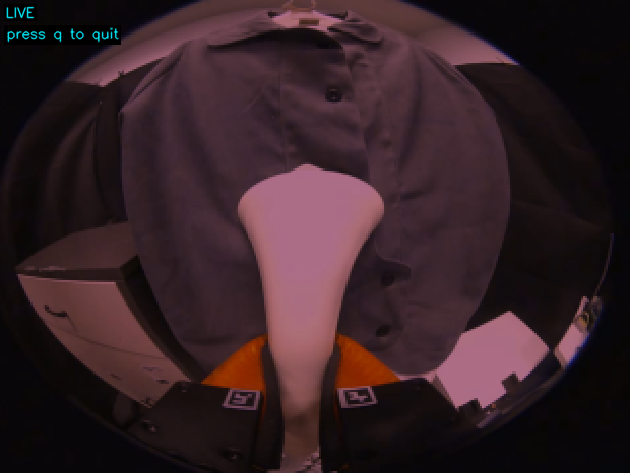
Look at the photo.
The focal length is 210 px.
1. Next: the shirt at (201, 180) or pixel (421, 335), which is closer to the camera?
shirt at (201, 180)
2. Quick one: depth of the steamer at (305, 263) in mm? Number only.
113
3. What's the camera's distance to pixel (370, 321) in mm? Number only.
186
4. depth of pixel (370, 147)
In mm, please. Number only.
180
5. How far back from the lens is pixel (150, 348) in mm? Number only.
155
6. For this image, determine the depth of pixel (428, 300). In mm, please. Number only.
210
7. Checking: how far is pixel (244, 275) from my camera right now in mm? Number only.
179
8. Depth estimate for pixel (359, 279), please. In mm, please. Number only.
182
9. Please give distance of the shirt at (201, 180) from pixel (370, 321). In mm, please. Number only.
222
